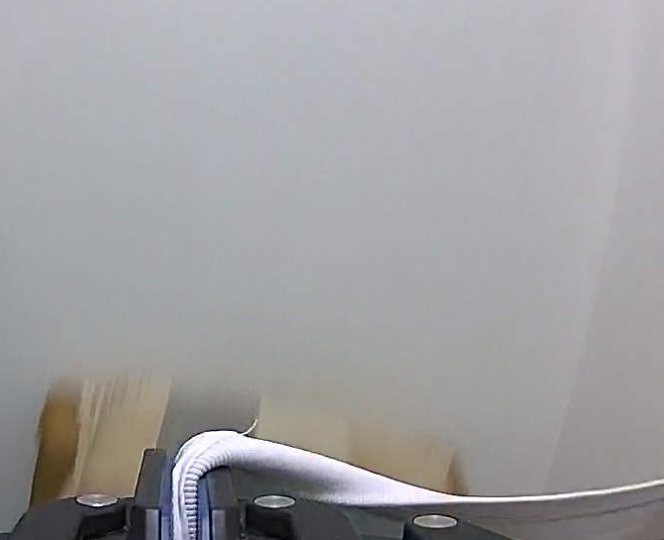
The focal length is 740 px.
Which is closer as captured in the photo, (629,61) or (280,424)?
(280,424)

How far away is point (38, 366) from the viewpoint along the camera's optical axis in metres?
1.388

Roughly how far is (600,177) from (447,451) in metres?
0.709

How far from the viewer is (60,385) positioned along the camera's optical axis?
138.8 cm

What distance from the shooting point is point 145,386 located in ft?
4.427

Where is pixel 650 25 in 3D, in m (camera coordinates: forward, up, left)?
(1.551, 0.560, -0.766)

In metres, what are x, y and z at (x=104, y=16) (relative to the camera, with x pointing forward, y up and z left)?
(1.376, 0.516, 0.441)

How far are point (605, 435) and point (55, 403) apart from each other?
1.143m

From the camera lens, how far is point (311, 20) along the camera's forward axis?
1.471 m

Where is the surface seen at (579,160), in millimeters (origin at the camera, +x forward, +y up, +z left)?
(1624, 249, -575)

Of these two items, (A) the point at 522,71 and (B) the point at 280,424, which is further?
(A) the point at 522,71

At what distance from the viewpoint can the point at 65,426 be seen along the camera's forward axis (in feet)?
4.216

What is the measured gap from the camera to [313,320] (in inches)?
59.12

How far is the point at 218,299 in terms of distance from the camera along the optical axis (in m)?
1.457

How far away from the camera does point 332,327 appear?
1.511 metres

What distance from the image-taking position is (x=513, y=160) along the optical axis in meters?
1.586

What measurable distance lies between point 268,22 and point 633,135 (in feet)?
2.811

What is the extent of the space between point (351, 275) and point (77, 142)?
0.614 m

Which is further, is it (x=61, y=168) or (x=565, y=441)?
(x=565, y=441)

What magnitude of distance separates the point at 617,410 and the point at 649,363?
0.133 meters

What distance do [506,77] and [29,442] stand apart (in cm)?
128.4
